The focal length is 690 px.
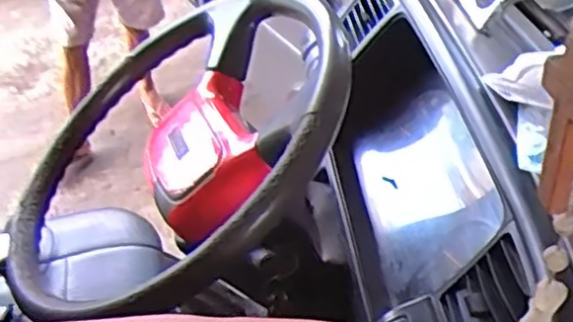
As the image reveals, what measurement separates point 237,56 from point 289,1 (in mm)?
113

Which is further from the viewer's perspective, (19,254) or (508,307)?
(19,254)

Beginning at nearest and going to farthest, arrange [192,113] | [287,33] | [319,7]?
[319,7] → [192,113] → [287,33]

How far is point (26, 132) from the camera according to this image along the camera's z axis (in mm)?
2633

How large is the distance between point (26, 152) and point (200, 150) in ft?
6.666

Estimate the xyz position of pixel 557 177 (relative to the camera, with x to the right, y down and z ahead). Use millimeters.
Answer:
(66, 4, 166)

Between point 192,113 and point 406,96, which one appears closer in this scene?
point 192,113

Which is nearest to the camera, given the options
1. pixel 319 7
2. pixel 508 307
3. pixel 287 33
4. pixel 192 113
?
pixel 508 307

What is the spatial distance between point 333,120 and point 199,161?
0.827ft

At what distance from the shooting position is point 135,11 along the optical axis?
2098mm

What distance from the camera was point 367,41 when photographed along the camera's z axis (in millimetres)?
828

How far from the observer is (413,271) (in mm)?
720

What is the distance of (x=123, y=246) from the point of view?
3.158 feet

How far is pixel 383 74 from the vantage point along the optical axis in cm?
84.9

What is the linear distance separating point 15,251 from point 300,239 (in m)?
0.276

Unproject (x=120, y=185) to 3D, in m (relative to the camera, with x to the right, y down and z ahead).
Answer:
(-0.545, 0.080, 2.318)

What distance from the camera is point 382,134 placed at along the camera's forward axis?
2.811 feet

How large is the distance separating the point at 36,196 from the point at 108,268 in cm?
22.4

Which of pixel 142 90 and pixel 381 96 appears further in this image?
pixel 142 90

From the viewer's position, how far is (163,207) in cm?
65.0

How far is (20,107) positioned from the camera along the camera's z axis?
2774 mm

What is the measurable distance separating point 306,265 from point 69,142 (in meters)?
0.298

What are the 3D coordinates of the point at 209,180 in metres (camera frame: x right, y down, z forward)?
(-0.069, 0.017, 0.631)
